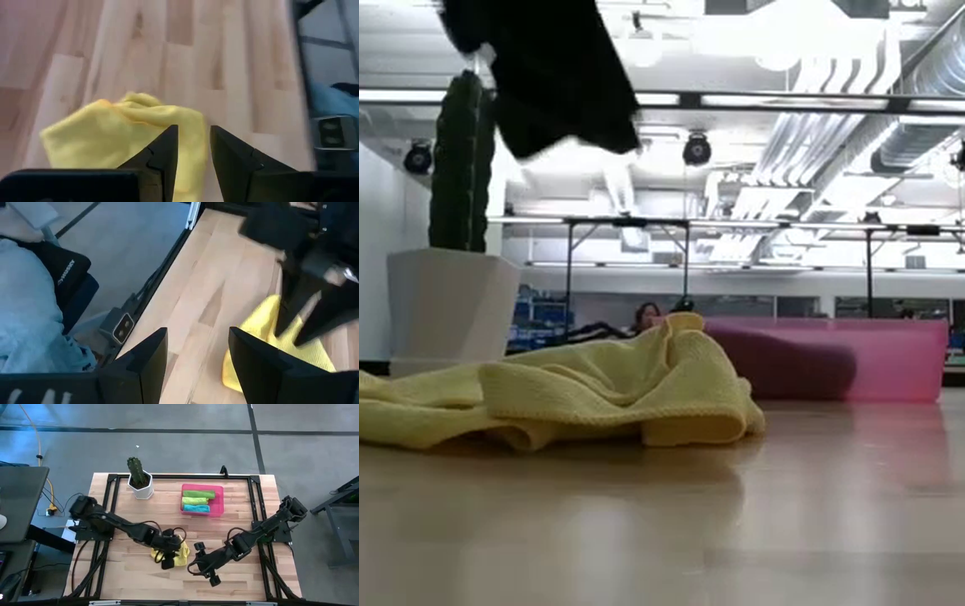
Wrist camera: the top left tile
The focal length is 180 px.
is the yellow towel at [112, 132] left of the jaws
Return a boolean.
true
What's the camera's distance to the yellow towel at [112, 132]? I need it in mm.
The yellow towel at [112, 132] appears at a camera distance of 190 millimetres.
